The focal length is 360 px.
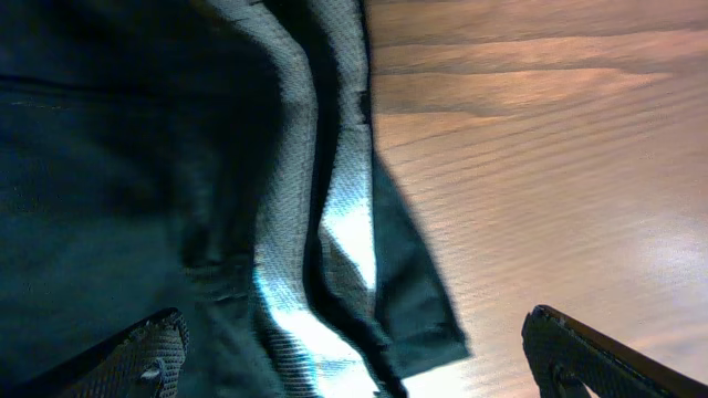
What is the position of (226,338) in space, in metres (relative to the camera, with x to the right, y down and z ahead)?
(-0.062, 0.066, 0.170)

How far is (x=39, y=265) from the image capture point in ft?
0.500

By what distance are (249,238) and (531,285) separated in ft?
0.519

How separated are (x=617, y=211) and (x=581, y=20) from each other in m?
0.108

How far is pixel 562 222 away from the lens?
0.655 ft

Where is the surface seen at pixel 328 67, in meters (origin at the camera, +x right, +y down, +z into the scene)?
(-0.012, -0.057, 0.155)

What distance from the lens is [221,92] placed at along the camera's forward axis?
0.153m

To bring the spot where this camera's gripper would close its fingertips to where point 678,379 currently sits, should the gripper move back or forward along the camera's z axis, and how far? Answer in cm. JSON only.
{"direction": "back", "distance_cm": 3.6}

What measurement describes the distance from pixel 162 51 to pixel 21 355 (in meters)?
0.145

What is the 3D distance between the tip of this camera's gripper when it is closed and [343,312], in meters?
0.083

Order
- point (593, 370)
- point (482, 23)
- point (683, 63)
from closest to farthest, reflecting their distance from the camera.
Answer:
point (593, 370)
point (482, 23)
point (683, 63)

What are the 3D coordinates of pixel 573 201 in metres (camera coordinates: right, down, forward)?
(0.120, 0.001, 0.198)

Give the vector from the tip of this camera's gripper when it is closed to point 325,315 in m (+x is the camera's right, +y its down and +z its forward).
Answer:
(-0.014, 0.022, 0.077)

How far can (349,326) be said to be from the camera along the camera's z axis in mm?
176

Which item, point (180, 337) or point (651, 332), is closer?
point (180, 337)

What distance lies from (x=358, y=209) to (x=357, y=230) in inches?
0.40

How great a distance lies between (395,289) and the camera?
18.3 centimetres

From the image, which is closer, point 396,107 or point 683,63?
point 396,107

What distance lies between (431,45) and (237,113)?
92mm

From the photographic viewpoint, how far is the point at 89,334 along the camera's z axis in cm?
16.2

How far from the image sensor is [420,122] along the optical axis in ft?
0.556

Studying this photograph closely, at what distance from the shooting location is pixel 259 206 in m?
0.158

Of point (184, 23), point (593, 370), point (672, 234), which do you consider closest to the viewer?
point (593, 370)

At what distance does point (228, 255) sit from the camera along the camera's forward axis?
0.534 feet

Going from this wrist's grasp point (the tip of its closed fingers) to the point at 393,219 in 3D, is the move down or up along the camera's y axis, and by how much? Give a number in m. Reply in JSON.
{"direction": "up", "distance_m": 0.024}

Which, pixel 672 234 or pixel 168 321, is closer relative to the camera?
pixel 168 321

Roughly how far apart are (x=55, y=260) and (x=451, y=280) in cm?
18.6
